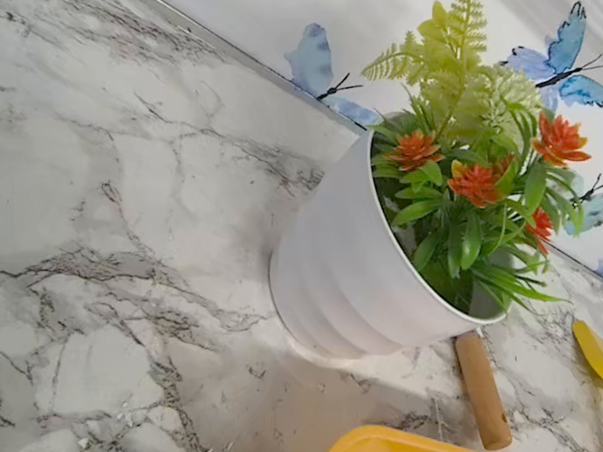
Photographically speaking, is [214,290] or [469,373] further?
[469,373]

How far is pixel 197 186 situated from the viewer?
1.280 feet

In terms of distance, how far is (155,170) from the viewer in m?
0.374

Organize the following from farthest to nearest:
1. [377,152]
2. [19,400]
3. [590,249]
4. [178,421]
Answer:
[590,249], [377,152], [178,421], [19,400]

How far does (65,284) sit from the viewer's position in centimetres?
30.9

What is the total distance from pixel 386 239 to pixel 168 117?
183 mm

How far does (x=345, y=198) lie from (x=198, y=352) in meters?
0.114

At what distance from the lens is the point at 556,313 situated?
2.092ft

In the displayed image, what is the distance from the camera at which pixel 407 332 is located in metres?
0.331

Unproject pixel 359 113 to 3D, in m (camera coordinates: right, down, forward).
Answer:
(0.061, -0.106, 0.572)

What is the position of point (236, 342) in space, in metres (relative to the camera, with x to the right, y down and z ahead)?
(-0.035, 0.062, 0.357)

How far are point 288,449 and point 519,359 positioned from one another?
288mm

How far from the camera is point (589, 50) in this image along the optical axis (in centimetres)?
51.9

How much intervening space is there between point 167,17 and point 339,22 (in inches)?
5.73

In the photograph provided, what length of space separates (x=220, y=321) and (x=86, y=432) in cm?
9.2

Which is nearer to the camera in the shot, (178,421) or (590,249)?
(178,421)

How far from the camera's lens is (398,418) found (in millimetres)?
417

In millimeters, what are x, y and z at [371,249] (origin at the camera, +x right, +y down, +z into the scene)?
(38, 11, 306)

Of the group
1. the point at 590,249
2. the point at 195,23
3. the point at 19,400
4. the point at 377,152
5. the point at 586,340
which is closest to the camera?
the point at 19,400

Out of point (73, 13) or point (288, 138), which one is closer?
point (73, 13)

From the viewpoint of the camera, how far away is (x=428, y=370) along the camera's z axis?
459 millimetres

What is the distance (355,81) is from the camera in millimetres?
541

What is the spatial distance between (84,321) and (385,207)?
163 mm
